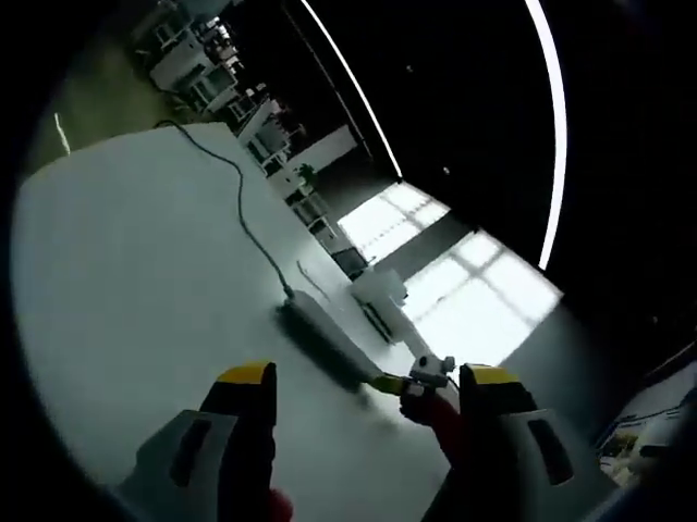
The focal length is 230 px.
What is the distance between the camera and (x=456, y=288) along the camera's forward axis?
115.70 inches

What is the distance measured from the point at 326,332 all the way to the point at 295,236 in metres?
0.499

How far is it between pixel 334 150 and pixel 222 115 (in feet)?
10.080

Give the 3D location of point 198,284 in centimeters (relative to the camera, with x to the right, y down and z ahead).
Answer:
(-15.9, 2.3, 17.7)

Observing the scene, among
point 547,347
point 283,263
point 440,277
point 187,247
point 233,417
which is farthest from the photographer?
point 440,277

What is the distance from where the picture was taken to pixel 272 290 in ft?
1.100

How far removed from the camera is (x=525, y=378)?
1.864 m

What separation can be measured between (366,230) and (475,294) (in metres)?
2.435

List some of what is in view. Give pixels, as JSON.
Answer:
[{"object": "cable", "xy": [241, 207]}]

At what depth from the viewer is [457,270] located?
3.094 metres

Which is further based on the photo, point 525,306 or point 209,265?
point 525,306

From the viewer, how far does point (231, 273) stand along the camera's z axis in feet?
0.818

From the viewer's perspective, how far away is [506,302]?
249.4 centimetres

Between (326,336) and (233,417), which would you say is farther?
(326,336)

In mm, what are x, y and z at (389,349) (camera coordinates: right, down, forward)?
(121, 432, 1049)

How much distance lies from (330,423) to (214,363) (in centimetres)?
15.9

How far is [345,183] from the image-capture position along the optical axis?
5.871 metres

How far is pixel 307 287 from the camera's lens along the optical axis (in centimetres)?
52.2
